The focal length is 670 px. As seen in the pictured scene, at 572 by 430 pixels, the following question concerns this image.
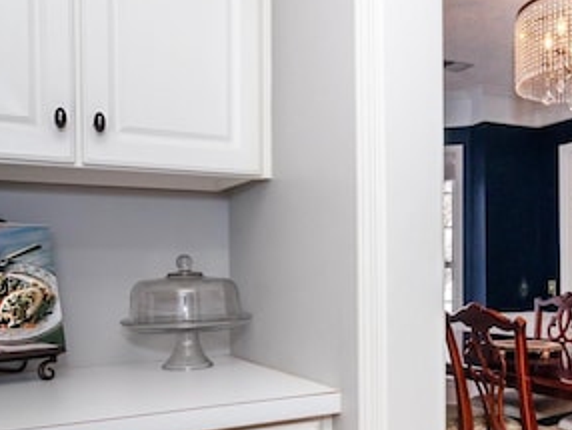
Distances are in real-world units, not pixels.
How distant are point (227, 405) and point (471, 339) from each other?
1494 millimetres

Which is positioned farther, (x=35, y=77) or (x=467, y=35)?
(x=467, y=35)

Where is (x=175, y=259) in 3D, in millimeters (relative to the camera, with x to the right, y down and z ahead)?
(-293, 125, 1839)

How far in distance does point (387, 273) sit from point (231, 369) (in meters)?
0.62

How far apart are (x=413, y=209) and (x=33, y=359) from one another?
969 millimetres

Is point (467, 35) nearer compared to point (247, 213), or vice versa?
point (247, 213)

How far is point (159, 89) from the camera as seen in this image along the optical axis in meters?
1.54

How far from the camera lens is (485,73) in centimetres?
473

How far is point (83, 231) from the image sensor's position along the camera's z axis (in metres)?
1.78

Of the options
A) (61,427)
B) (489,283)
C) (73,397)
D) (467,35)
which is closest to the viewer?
(61,427)

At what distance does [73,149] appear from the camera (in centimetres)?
147

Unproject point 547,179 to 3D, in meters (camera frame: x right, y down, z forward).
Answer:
(2.05, -0.28, 5.09)

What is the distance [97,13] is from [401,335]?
933mm

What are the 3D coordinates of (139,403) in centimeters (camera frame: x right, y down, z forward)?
(-27, 35, 123)

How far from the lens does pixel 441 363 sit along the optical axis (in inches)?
46.8

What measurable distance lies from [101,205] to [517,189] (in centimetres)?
396

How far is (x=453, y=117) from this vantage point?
5179mm

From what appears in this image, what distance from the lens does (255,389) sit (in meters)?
1.31

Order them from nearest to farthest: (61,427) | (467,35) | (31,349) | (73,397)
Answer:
(61,427), (73,397), (31,349), (467,35)

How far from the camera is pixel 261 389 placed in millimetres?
1309

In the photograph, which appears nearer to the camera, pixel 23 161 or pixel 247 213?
pixel 23 161

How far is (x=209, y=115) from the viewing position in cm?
158

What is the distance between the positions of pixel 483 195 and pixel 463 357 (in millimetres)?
2481
